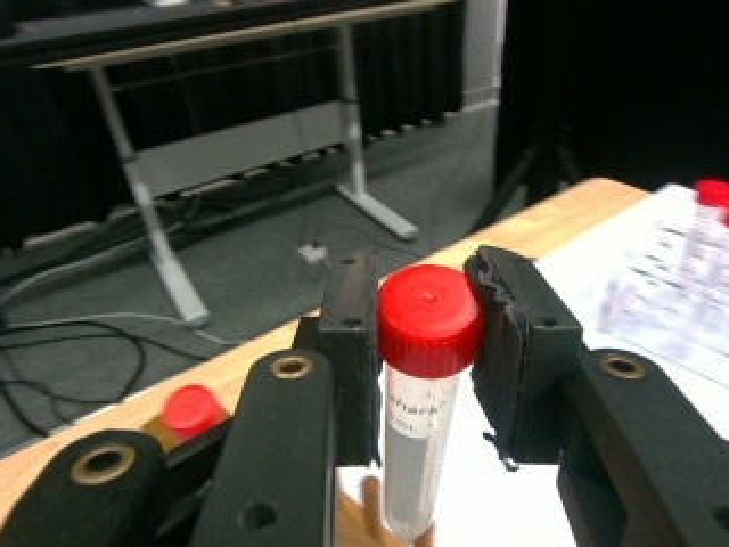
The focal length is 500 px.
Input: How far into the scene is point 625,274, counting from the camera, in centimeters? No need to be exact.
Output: 36 cm
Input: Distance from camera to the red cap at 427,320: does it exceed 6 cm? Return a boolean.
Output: true
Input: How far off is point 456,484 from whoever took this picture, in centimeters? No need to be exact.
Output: 30 cm
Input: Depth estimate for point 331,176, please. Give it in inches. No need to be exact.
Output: 85 in
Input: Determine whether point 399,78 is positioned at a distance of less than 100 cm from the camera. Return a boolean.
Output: false
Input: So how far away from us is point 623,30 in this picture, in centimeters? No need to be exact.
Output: 120 cm
